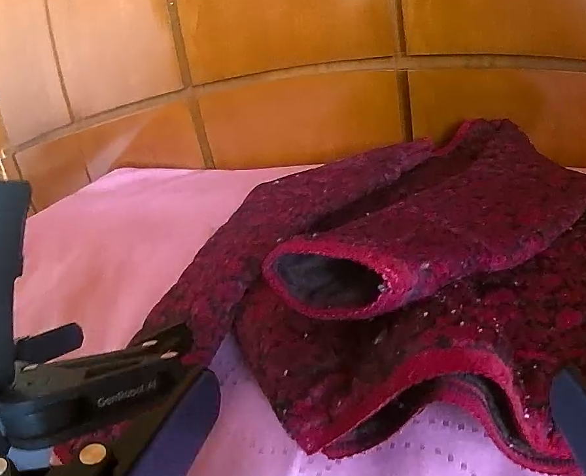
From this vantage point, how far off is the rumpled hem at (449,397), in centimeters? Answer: 16 cm.
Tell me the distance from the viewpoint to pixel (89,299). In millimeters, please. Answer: 398 mm.
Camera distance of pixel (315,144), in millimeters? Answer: 706 mm.
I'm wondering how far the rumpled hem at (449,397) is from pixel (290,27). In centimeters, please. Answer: 63 cm.
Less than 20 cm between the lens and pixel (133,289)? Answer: Nope.
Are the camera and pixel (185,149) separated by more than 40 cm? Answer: Yep.
